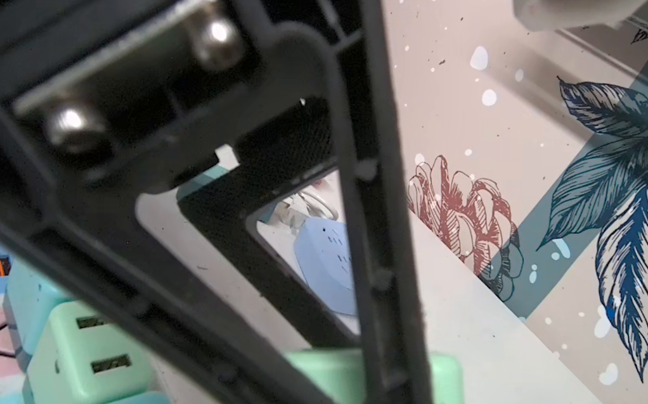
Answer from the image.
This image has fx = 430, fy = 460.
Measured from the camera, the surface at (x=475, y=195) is 647 mm away.
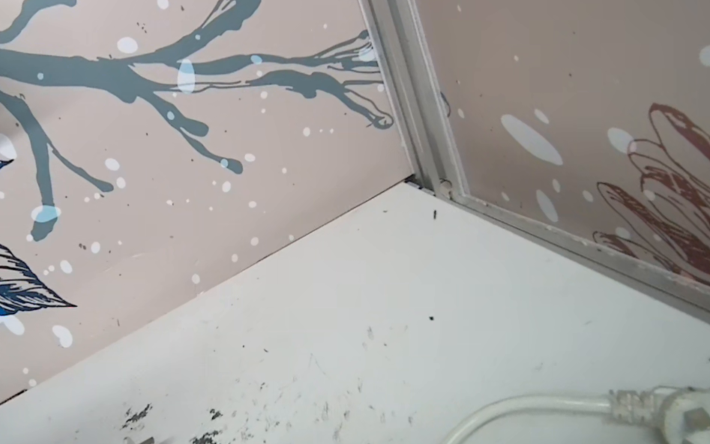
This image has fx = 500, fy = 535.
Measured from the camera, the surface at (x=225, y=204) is 554 mm away.
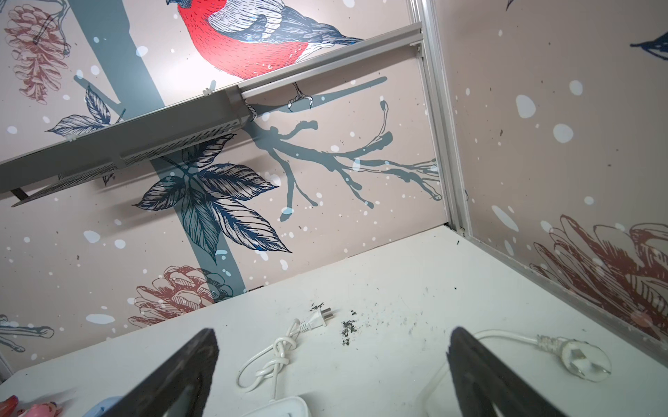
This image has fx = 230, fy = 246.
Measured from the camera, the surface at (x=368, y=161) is 576 mm away.
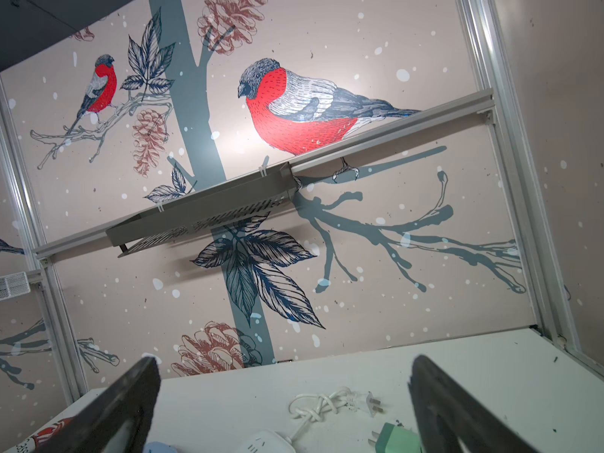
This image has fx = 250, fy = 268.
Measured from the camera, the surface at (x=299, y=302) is 628 mm away.
